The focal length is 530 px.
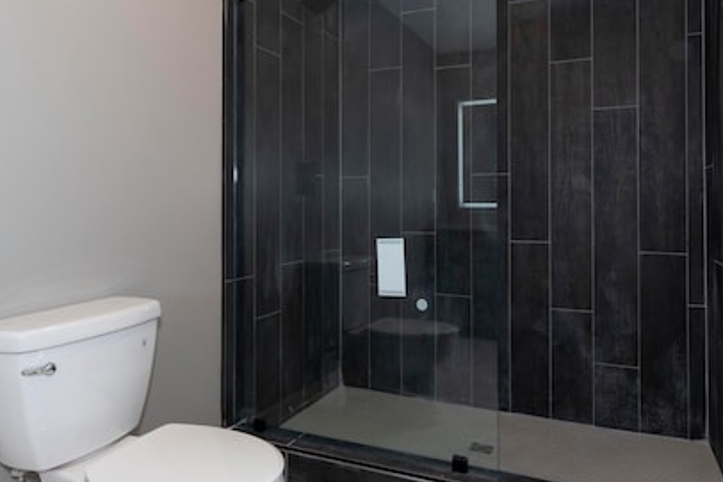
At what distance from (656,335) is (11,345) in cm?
230

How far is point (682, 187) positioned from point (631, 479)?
3.86ft

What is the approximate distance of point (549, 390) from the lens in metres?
2.46

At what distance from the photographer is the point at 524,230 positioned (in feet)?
8.05

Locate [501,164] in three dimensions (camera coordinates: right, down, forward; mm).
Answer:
(649, -357, 2415)

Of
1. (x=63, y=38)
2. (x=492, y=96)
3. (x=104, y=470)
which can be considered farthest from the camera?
(x=492, y=96)

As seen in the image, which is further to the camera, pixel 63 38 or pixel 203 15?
pixel 203 15

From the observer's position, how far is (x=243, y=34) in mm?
2195

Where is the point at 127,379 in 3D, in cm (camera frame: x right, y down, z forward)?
(-65, 38, 153)

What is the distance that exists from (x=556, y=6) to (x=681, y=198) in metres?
1.02

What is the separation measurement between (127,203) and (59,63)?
18.0 inches

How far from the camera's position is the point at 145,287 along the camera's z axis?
1834 mm

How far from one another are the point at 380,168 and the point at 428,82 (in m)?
0.38

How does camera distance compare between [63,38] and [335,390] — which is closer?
[63,38]

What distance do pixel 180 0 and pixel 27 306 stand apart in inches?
45.8

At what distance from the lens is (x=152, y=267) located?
1860 millimetres

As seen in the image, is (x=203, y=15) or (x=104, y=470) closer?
(x=104, y=470)

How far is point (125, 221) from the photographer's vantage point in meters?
1.75

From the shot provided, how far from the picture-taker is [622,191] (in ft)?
7.44

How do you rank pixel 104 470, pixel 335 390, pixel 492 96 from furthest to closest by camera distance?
pixel 335 390 > pixel 492 96 > pixel 104 470

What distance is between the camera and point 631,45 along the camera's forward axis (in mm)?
2217

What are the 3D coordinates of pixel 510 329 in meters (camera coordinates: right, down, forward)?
(0.70, 0.42, 2.50)

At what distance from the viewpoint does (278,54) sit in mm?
2263
